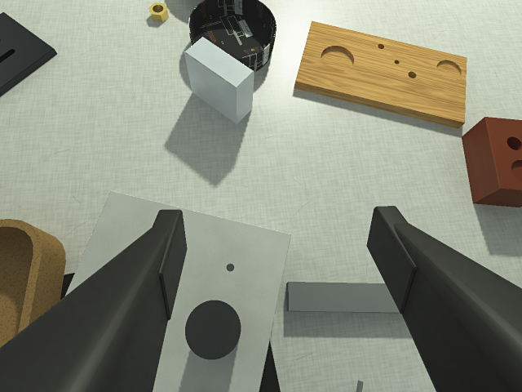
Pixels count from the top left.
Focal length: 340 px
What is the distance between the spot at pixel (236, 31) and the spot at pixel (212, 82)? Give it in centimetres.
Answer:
12
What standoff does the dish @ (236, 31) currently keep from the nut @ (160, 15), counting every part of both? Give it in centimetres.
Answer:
4
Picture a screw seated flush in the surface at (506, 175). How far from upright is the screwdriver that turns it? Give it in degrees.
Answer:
0
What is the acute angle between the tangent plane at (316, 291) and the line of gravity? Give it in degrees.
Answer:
90
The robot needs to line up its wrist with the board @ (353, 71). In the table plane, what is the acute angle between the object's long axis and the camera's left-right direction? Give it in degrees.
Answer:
14
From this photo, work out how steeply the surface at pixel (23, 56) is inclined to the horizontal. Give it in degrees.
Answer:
0
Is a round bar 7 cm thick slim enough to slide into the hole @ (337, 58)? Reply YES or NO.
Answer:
NO
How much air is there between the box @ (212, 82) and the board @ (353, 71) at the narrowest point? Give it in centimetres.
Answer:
6
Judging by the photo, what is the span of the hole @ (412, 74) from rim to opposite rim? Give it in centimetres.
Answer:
1
